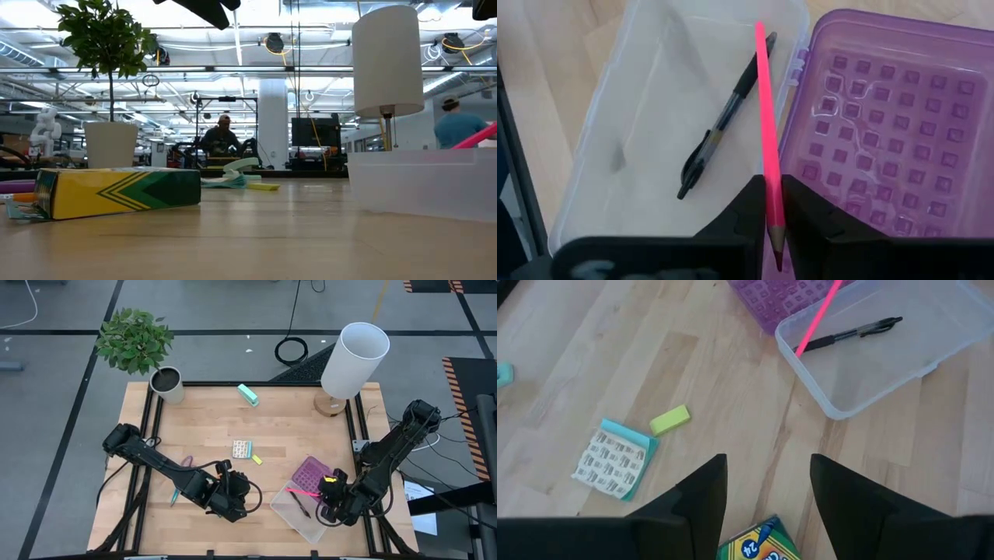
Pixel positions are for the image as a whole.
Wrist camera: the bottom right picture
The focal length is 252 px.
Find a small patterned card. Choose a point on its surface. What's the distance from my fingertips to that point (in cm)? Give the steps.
Where the fingertips would meet: at (770, 466), depth ~ 11.0 cm
Small patterned card: at (614, 461), depth ~ 28.5 cm
Ahead = object depth - fingertip depth = 28.5 - 11.0 = 17.5 cm
Right of the fingertips ~ -16.2 cm
Down from the fingertips ~ 2.5 cm
Total distance = sqrt(ahead**2 + right**2 + down**2) = sqrt(17.5**2 + (-16.2)**2 + 2.5**2) = 24.0 cm
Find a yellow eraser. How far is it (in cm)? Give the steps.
Pixel: (669, 420)
Opposite edges: (651, 429), (688, 411)
Size in the image = sqrt((688 - 651)**2 + (429 - 411)**2) = 41 px
Physical size ~ 4.9 cm
Depth = focal length * physical size / size in the image = 252 * 4.9 / 41 = 30.1 cm
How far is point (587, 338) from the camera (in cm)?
36.1
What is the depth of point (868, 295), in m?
0.327
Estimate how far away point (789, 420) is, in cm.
28.9
